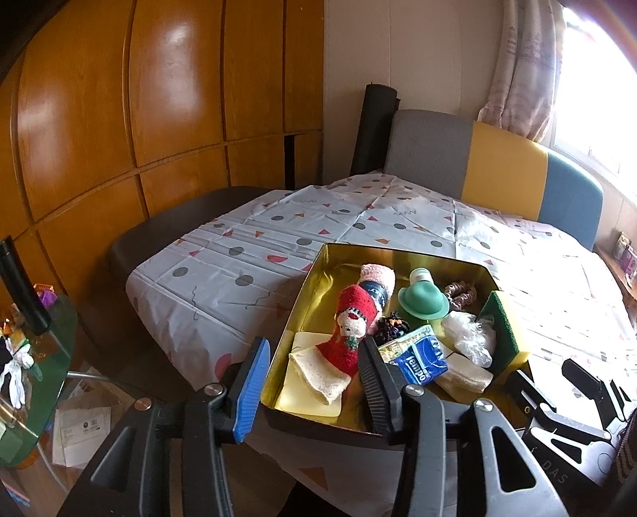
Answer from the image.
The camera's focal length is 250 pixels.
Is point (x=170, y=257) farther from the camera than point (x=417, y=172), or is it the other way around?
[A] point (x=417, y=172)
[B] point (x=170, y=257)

A

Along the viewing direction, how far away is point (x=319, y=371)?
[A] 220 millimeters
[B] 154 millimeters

A

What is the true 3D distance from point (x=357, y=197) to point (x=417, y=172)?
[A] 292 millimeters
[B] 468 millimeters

B

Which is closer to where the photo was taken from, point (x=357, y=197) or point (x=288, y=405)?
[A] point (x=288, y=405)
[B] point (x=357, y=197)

A

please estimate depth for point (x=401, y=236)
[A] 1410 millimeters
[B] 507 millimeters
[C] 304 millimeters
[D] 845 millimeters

B

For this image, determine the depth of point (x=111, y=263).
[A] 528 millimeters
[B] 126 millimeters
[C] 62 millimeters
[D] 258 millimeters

A

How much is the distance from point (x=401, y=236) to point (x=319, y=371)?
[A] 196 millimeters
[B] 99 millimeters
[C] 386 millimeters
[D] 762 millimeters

C

